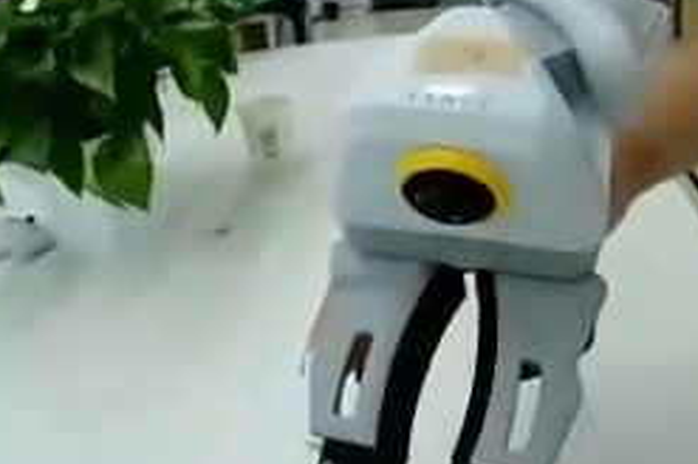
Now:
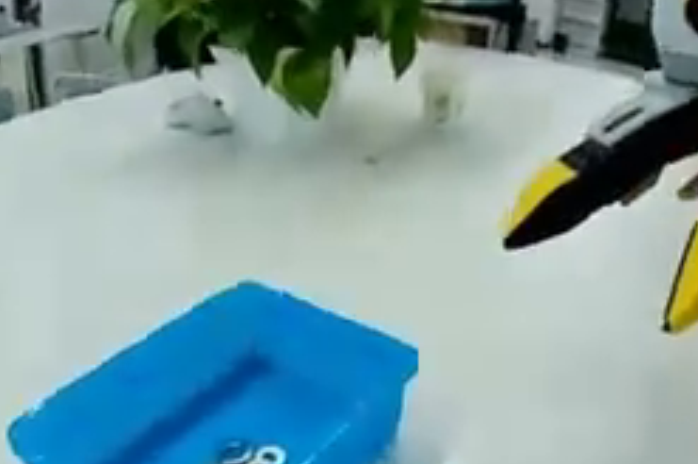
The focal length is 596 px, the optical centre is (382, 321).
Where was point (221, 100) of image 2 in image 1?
[32, 215]
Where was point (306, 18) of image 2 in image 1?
[104, 105]
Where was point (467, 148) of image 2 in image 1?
[311, 179]
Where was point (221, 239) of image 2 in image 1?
[103, 403]
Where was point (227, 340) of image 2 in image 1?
out of view
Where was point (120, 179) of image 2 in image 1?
out of view
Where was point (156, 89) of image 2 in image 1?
out of view
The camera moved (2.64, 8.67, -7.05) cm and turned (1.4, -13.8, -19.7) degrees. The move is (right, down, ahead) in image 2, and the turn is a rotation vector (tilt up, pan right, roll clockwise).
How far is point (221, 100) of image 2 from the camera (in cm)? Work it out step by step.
Match in image 1: (32, 215)
Lens distortion: too large to triangulate
Estimated depth ~ 76.2 cm
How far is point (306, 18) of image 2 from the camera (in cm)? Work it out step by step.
Match in image 1: (104, 105)
Lens distortion: too large to triangulate
Estimated depth ~ 57.3 cm
